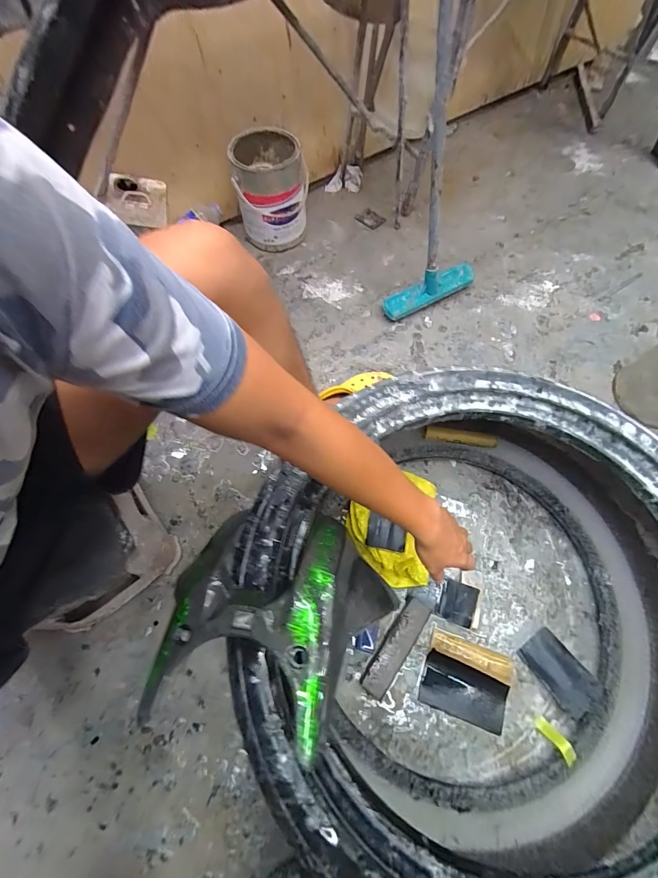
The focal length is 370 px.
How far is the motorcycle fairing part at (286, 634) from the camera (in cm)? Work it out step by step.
Edge pixels: (138, 720), (397, 599)
Actual span ~ 33.3 cm
Apparent span = sqrt((397 - 138)**2 + (720 - 599)**2) = 286 px
Depth = focal length * actual span / apparent span = 370 * 33.3 / 286 = 43.1 cm
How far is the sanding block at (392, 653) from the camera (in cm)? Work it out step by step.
Edge pixels: (424, 597), (368, 694)
Actual span ~ 19.1 cm
Apparent span = sqrt((424 - 368)**2 + (694 - 597)**2) = 112 px
Depth = focal length * actual span / apparent span = 370 * 19.1 / 112 = 63.1 cm
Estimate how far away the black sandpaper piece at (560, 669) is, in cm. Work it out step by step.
Edge pixels: (526, 640), (595, 711)
Actual span ~ 16.3 cm
Apparent span = sqrt((595 - 526)**2 + (711 - 640)**2) = 99 px
Depth = focal length * actual span / apparent span = 370 * 16.3 / 99 = 60.9 cm
